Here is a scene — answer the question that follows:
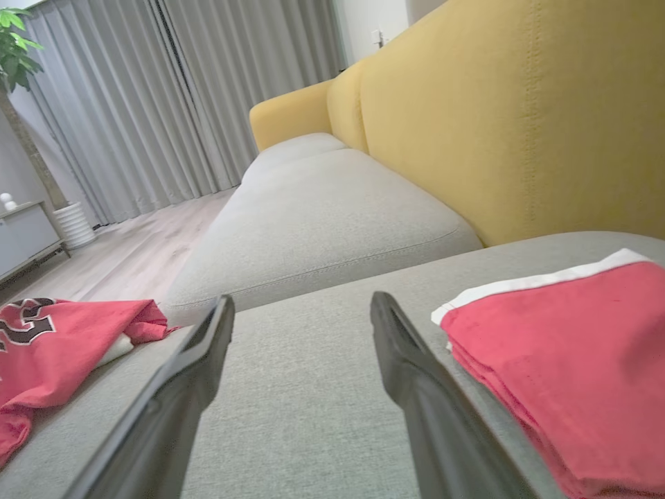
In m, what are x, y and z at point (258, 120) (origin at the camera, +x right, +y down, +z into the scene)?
(-0.556, -0.964, 2.588)

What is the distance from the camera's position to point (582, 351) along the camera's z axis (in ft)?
0.59

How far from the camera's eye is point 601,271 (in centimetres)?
24.7

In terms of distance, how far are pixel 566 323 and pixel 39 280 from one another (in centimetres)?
294.0

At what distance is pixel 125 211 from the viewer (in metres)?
3.49

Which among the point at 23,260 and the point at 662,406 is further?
the point at 23,260

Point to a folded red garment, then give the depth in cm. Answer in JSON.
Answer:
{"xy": [603, 360], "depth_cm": 17.3}

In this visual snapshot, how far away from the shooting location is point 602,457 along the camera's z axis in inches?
5.57

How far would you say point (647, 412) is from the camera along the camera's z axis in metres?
0.15

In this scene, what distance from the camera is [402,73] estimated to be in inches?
33.69

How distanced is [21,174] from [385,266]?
137.77 inches

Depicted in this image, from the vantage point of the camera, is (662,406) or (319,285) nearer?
(662,406)

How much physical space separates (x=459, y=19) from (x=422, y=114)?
20.9 centimetres

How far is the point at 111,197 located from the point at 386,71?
3.46 metres

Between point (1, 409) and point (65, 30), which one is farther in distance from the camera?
point (65, 30)

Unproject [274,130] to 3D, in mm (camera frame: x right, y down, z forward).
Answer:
(-439, -890, 2608)

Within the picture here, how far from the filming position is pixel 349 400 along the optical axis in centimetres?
22.2

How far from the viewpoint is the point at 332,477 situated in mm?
176
